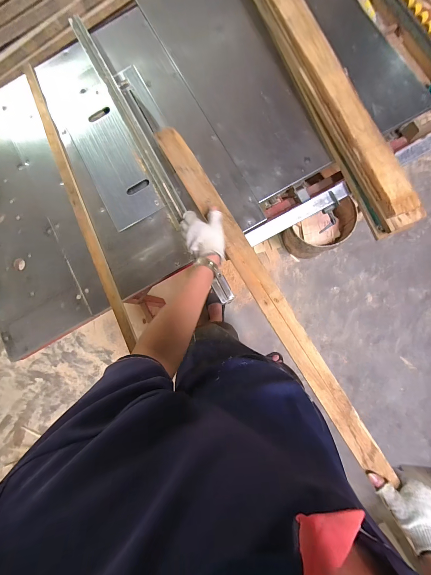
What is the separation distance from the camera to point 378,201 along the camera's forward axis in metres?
0.65

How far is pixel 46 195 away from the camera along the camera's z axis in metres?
0.77

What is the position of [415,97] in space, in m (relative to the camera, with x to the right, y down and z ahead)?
(0.546, -0.519, 0.697)

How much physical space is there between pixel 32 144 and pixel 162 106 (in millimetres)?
418

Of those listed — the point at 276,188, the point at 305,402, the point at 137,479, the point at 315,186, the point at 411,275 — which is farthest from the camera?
the point at 411,275

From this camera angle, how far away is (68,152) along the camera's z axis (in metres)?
0.79

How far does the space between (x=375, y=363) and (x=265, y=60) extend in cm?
132.7

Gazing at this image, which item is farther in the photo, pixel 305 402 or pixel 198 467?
pixel 305 402

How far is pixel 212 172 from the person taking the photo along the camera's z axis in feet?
2.51

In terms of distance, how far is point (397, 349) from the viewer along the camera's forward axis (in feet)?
4.09

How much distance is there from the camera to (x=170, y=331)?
1.440ft

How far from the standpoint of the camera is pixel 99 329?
4.707 feet

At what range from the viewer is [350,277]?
133.1cm

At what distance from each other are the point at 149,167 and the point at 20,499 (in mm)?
757

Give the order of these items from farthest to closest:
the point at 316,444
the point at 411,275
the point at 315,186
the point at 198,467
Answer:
the point at 411,275 → the point at 315,186 → the point at 316,444 → the point at 198,467

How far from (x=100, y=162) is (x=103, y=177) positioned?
5.1 centimetres

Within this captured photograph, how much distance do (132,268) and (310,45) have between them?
789 mm

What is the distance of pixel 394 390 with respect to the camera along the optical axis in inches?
48.26

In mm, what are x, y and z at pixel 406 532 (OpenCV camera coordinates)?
(340, 436, 456)

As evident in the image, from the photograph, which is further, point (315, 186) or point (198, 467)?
point (315, 186)

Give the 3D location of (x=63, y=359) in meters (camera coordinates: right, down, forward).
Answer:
(-0.858, 0.406, 1.441)

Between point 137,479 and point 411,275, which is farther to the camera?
point 411,275

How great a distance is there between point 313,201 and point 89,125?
723mm
